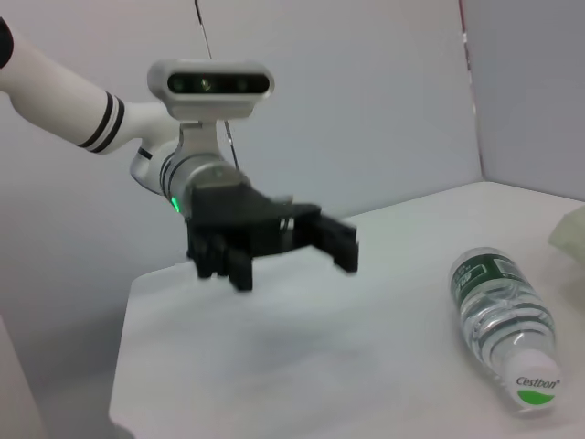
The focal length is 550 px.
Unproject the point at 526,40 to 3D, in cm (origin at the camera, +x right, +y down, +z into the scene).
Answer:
(30.9, -24.5, 75.9)

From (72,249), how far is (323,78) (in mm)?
458

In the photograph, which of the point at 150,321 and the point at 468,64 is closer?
the point at 150,321

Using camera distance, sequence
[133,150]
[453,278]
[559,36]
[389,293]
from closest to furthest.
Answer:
[453,278] → [389,293] → [559,36] → [133,150]

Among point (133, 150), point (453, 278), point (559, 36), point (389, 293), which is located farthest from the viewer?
point (133, 150)

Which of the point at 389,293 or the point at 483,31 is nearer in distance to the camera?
the point at 389,293

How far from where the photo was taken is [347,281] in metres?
0.634

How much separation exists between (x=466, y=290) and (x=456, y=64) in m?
0.578

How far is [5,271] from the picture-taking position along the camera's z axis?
0.815 m

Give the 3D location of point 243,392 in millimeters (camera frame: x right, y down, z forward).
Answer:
(-44, 138, 448)

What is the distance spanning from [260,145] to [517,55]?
39.3cm

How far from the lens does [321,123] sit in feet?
2.869

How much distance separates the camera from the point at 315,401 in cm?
41.3

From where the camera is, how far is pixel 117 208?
83.1cm

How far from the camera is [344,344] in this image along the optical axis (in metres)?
0.489

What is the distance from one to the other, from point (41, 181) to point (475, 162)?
68.8 centimetres

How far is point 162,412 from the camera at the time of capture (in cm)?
44.8

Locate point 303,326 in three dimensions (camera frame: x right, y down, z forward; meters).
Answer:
(0.004, 0.104, 0.545)

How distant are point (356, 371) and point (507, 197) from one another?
493 mm

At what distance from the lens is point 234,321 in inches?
23.27

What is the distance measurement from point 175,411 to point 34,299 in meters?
0.491

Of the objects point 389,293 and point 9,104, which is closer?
point 389,293

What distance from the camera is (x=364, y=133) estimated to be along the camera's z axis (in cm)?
89.4
